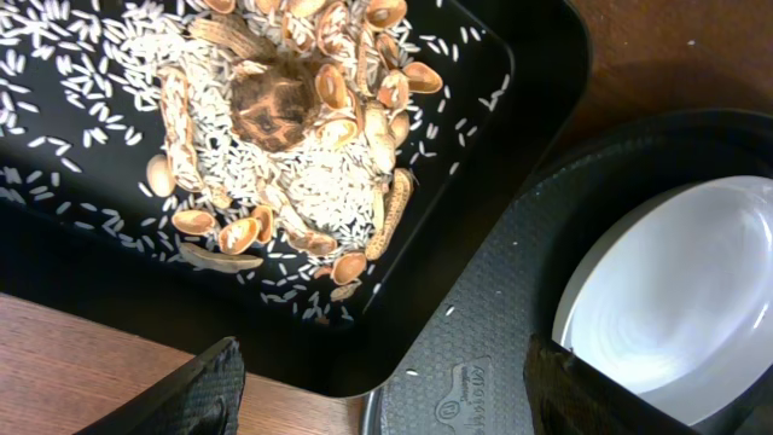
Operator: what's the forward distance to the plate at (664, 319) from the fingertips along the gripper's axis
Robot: 5.4 in
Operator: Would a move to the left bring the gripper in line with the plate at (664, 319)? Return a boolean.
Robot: false
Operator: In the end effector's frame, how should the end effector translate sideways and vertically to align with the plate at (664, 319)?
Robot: 7.5 in to the right, 4.2 in down
